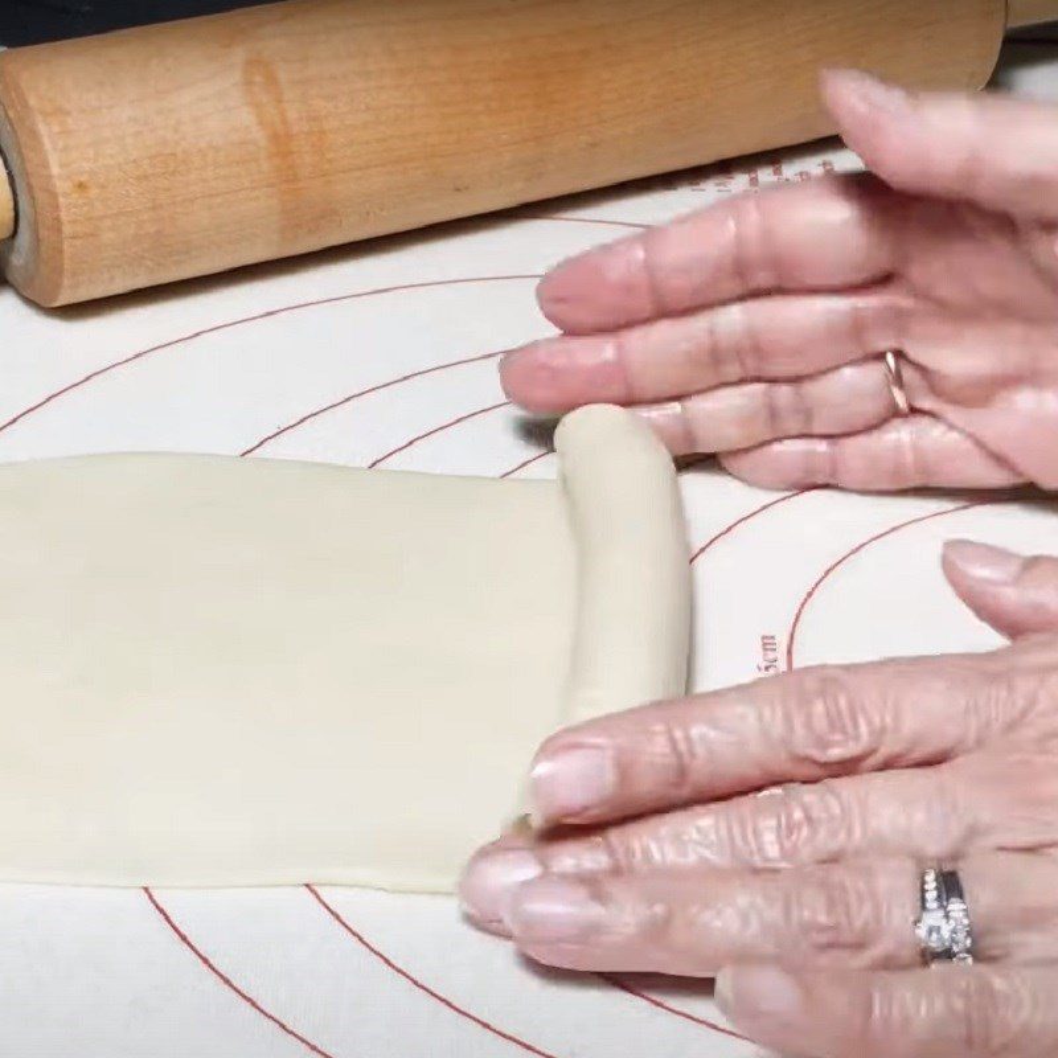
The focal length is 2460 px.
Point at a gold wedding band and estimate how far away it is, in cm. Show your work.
Location: (895, 381)
Endpoints: (888, 351), (905, 414)
Size in pixels = sqrt((905 - 888)**2 + (414 - 351)**2) = 65 px
Actual size ~ 1.3 cm
Distance from the camera = focal length * actual size / size in pixels = 2460 * 1.3 / 65 = 49.2 cm
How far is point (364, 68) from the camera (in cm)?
55.9
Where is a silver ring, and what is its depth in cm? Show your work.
Location: (943, 919)
Endpoints: (936, 868), (950, 962)
Size in pixels = sqrt((950 - 936)**2 + (962 - 868)**2) = 95 px
Actual size ~ 1.5 cm
Distance from the camera = focal length * actual size / size in pixels = 2460 * 1.5 / 95 = 38.8 cm
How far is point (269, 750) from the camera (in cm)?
44.0
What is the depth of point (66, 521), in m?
0.487
